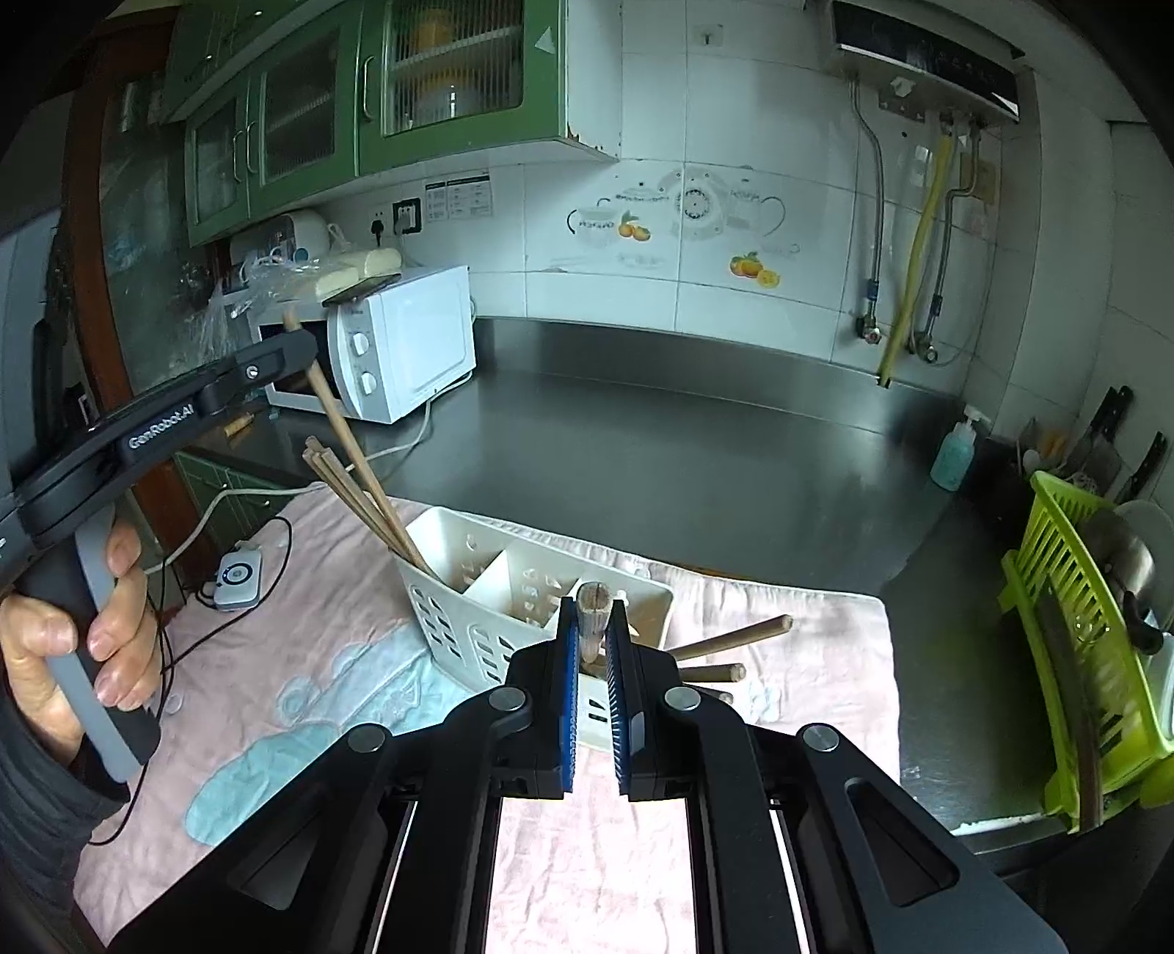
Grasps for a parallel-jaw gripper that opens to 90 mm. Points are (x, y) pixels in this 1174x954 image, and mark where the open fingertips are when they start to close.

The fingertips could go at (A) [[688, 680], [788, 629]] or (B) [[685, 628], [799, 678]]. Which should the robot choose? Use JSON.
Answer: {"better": "B", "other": "blocked"}

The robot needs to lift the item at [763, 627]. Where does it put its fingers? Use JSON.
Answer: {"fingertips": [[686, 625], [798, 680]]}

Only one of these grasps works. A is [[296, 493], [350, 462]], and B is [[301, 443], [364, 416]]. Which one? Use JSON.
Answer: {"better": "B", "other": "off_balance"}

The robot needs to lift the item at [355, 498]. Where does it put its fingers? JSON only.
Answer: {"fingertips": [[310, 429], [440, 409]]}

